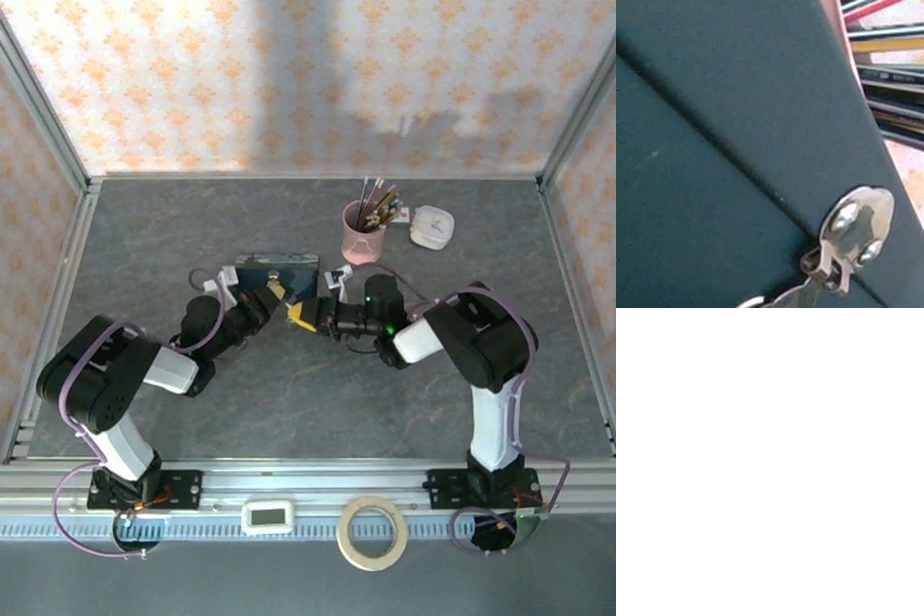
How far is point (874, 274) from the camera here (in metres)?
0.12

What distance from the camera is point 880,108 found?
0.29 meters

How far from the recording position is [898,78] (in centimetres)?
32.3

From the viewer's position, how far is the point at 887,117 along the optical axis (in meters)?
0.30

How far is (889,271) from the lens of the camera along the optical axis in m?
0.12
